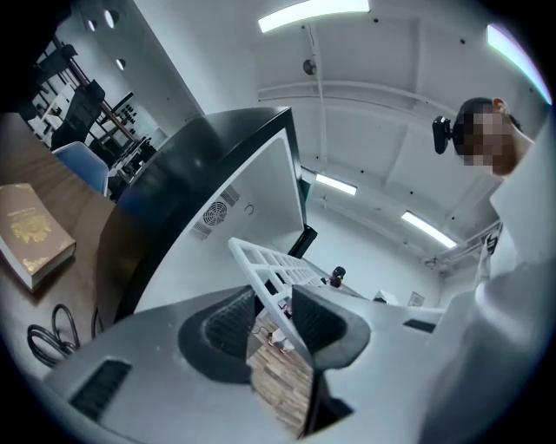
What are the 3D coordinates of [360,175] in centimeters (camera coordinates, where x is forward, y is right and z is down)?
(242.7, 177.2, -97.1)

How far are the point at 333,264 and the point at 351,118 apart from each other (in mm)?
3093

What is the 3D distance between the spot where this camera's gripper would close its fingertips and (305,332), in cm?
4.5

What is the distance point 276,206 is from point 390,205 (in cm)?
301.4

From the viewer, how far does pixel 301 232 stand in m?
0.479

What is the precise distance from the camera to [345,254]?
9.899 ft

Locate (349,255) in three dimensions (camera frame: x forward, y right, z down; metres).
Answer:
(2.979, 1.803, 0.857)

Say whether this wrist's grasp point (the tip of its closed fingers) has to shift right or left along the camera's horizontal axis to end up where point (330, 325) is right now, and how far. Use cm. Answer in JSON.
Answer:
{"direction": "right", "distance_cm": 2.2}

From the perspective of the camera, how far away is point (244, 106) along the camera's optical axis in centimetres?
214.8

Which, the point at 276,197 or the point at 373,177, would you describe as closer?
the point at 276,197

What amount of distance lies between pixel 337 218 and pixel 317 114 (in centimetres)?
258.3

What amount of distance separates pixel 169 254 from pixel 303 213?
34.1 centimetres

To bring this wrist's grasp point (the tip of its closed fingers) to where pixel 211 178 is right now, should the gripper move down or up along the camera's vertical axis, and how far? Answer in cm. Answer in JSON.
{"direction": "up", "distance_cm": 9.7}

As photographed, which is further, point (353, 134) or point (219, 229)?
point (353, 134)

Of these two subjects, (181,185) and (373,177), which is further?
(373,177)

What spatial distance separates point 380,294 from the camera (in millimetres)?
184

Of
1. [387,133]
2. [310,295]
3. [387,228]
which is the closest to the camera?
[310,295]

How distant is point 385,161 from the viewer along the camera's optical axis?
1.858 meters

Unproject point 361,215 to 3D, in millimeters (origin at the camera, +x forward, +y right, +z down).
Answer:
(3030, 2167, -147)

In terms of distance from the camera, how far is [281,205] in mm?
404

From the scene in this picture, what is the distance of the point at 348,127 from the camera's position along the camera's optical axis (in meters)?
1.815

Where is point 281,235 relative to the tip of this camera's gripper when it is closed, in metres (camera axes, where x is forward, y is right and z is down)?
(0.377, 0.009, 0.000)

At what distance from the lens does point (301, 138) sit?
2656 mm

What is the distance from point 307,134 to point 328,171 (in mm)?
933

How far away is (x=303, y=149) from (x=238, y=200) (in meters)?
3.052

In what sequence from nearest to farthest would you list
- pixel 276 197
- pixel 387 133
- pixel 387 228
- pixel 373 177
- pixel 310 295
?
pixel 310 295, pixel 276 197, pixel 387 133, pixel 373 177, pixel 387 228

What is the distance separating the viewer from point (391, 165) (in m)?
1.815
